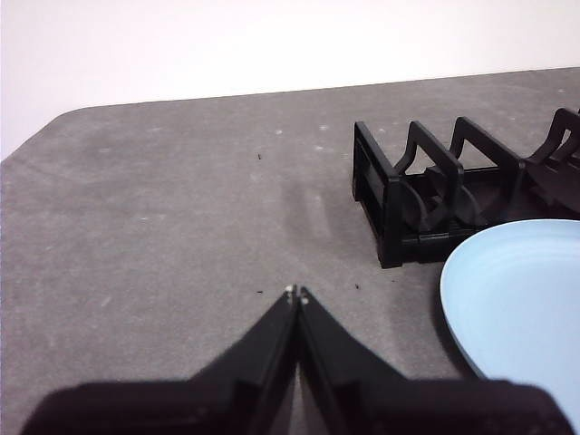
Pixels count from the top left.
<question>Estimate how far the blue plate located at (510,280) sits to the left or right of the gripper tips. I need it in centimetres.</question>
<answer>right by 15.6</answer>
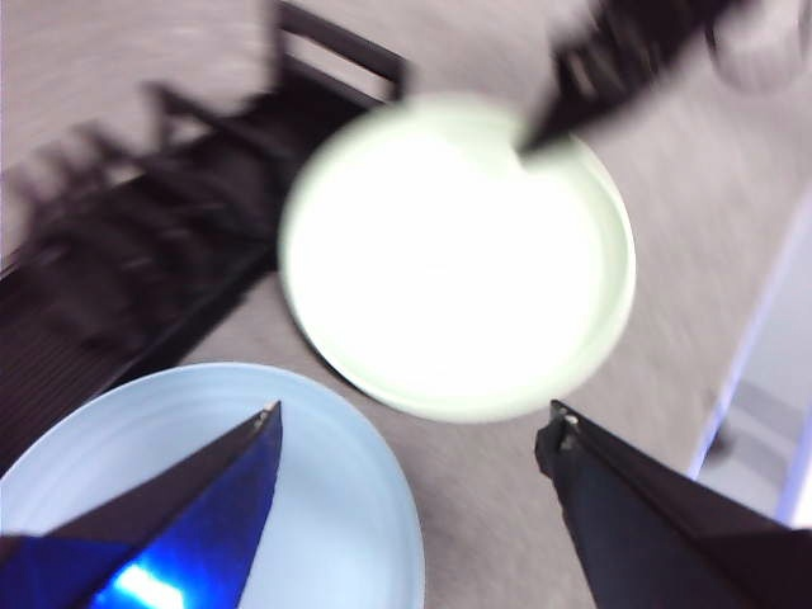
<question>Estimate how far the blue plate located at (343,542) sits to the left or right of the gripper tips. I need it in centimetres.</question>
<answer>left by 3.5</answer>
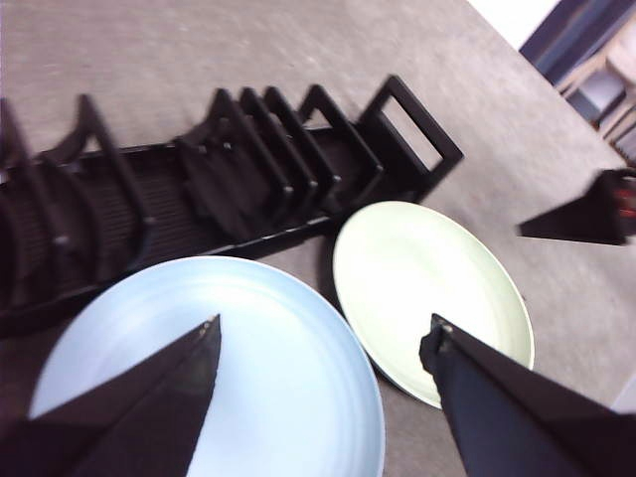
<question>Estimate how far the pale plate located at (294,411) sits to the left or right of the gripper tips. I need it in centimetres.</question>
<answer>left by 2.0</answer>
